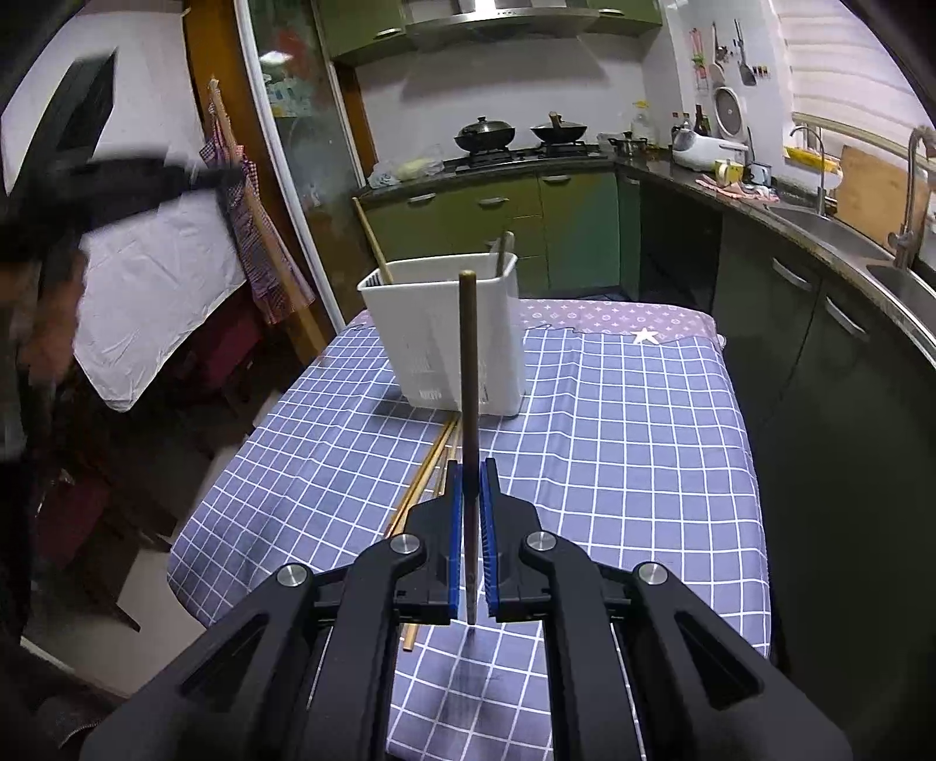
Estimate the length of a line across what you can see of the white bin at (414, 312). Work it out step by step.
Physical size ≈ 16.4 cm
Opposite edges: (436, 256), (448, 409)
Apparent size = sqrt((448 - 436)^2 + (409 - 256)^2) = 153 px
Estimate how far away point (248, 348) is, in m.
1.375
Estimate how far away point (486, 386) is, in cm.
35.8
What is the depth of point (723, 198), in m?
0.705
